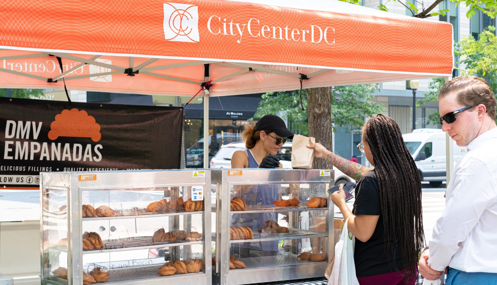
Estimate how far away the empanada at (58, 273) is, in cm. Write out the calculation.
Endpoints: (52, 273), (67, 273)
Actual span ≈ 10.6 cm
Apparent span = 67 - 52 = 15 px
Focal length ≈ 470 px
Depth = focal length × actual span / apparent span = 470 × 10.6 / 15 = 332.1 cm
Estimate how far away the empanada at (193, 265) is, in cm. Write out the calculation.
Endpoints: (185, 266), (200, 266)
Actual span ≈ 10.9 cm
Apparent span = 200 - 185 = 15 px
Depth = focal length × actual span / apparent span = 470 × 10.9 / 15 = 341.5 cm
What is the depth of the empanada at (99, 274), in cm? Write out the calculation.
Endpoints: (93, 268), (105, 281)
Actual span ≈ 12.2 cm
Apparent span = √((105 - 93)² + (281 - 268)²) = 18 px
Depth = focal length × actual span / apparent span = 470 × 12.2 / 18 = 318.6 cm
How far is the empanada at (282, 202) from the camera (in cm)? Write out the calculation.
Endpoints: (272, 203), (290, 203)
Actual span ≈ 14.0 cm
Apparent span = 290 - 272 = 18 px
Depth = focal length × actual span / apparent span = 470 × 14.0 / 18 = 365.6 cm
